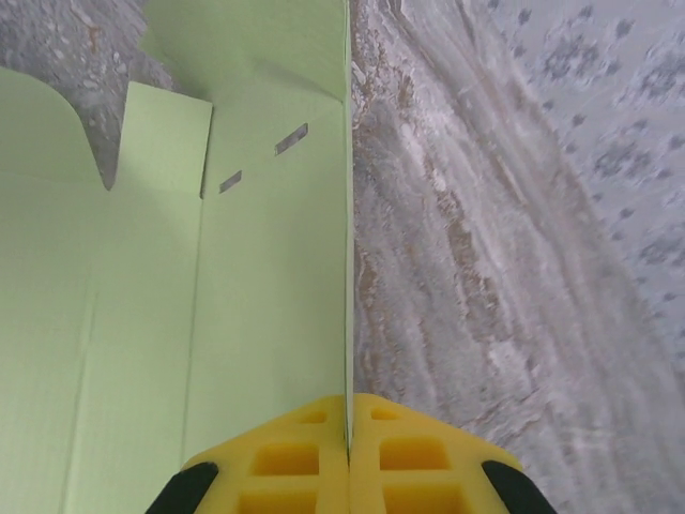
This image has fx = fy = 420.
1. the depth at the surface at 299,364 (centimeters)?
The camera is 12 centimeters from the surface at 299,364.
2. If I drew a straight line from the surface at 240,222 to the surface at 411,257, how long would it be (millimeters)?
Looks like 139 millimeters.
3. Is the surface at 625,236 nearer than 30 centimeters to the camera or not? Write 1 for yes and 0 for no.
0
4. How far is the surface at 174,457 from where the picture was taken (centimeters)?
The surface at 174,457 sits about 17 centimeters away.
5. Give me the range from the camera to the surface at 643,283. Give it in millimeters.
It's roughly 477 millimeters from the lens.
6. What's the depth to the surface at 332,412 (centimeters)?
Its depth is about 8 centimeters.
